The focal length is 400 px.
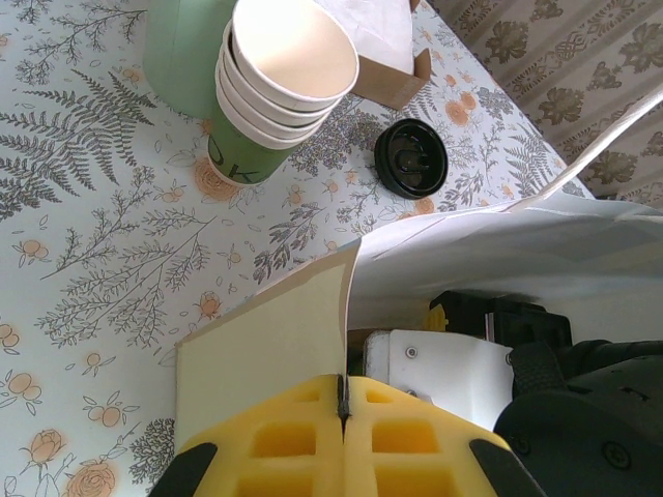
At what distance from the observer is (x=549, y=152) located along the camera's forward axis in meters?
0.651

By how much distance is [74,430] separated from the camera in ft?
0.894

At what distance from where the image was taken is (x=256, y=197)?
0.389 meters

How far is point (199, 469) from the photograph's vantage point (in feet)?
0.189

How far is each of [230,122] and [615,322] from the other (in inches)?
10.72

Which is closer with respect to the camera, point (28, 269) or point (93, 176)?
point (28, 269)

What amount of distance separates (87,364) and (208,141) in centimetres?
20.2

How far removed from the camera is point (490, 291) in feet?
0.788

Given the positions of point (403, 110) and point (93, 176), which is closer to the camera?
point (93, 176)

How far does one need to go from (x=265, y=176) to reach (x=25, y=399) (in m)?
0.241

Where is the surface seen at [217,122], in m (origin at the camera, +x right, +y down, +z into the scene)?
(-0.092, -0.099, 0.313)

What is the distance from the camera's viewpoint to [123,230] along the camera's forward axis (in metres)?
0.326

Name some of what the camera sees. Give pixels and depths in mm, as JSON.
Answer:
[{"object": "loose black lid", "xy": [412, 156], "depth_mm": 471}]

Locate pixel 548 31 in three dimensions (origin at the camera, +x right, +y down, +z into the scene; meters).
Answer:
(0.330, -0.336, 0.617)

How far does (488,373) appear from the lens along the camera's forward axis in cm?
19.4

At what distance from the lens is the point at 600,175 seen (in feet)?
2.329

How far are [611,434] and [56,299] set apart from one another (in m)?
0.333

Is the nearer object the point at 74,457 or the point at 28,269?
the point at 74,457
